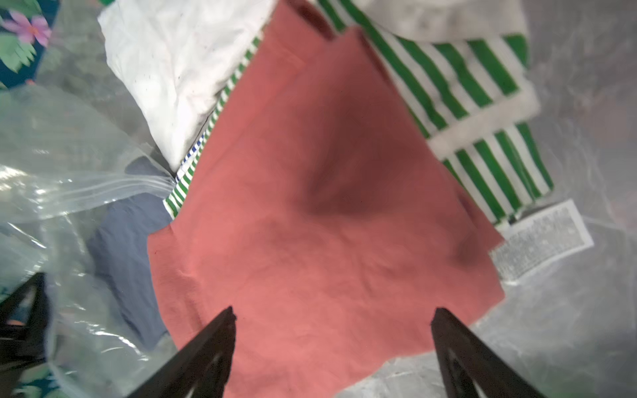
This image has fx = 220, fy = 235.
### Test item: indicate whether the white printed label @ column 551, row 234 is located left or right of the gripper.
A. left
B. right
B. right

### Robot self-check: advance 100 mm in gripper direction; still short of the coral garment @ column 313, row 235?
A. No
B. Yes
A. No

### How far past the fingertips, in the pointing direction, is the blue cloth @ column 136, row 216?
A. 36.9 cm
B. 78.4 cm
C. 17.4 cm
C. 17.4 cm

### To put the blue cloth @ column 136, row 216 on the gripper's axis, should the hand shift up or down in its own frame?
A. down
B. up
A. down

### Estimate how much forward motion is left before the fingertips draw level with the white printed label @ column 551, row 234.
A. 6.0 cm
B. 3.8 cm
A. 6.0 cm

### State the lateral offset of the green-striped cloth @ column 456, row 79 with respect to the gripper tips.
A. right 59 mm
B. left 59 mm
A. right 59 mm

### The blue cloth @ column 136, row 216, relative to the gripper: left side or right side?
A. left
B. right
A. left

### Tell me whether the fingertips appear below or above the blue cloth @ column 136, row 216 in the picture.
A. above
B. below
B. below

